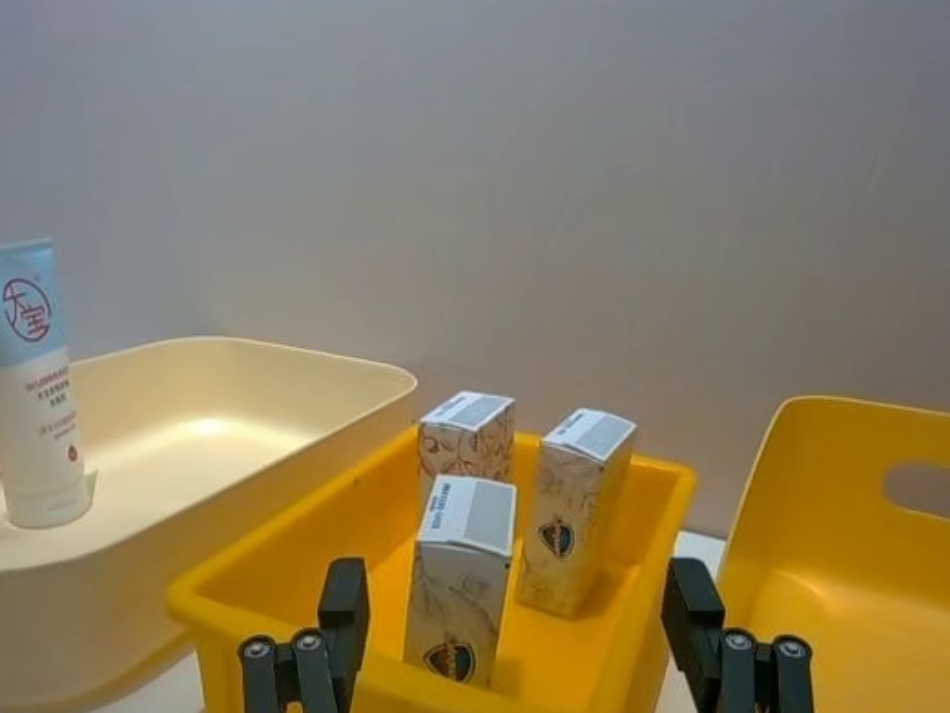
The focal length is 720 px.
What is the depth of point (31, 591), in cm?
28.3
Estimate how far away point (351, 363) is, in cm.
57.5
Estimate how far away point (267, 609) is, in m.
0.331
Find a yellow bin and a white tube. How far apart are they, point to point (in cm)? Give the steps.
Yellow bin: at (921, 611), depth ≈ 40.7 cm
White tube: at (10, 281), depth ≈ 41.6 cm
Difference across the image ≈ 56.2 cm
Depth difference = 41.6 - 40.7 = 0.9 cm
Straight-line distance = √(difference across the image² + depth difference²) = √(56.2² + 0.9²) = 56.2 cm
